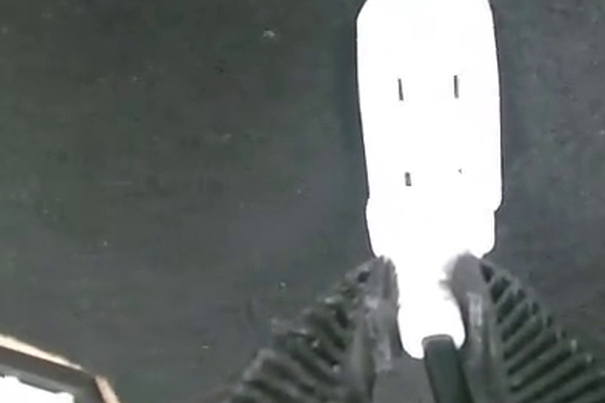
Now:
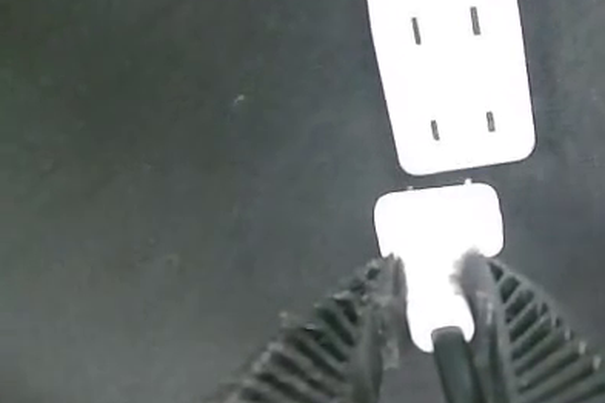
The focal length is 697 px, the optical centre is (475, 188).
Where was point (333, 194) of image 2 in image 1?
[335, 155]
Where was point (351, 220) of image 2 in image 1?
[344, 184]
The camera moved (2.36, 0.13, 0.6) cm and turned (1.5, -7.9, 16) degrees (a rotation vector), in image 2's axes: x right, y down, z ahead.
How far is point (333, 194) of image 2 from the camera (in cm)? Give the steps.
Same point in image 1: (335, 155)
Lens distortion: small
With the camera's turn undone = (335, 155) rotated by (-1.5, 7.9, -16) degrees = (431, 199)
Disparity in x = 431 - 333 = 98 px
Pixels from centre = 431 - 475 = -44 px
Depth = (focal length · move right - pixels from centre · move ahead) / disparity = (697 · 2.36 - (-44) · 0.6) / 98 = (1644.92 - (-26.4)) / 98 = 1671.32 / 98 = 17.1 cm
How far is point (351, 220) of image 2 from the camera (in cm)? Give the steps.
Same point in image 1: (344, 184)
Lens distortion: small
With the camera's turn undone = (344, 184) rotated by (-1.5, 7.9, -16) degrees = (447, 224)
Disparity in x = 447 - 351 = 96 px
Pixels from centre = 447 - 475 = -28 px
Depth = (focal length · move right - pixels from centre · move ahead) / disparity = (697 · 2.36 - (-28) · 0.6) / 96 = (1644.92 - (-16.8)) / 96 = 1661.72 / 96 = 17.3 cm
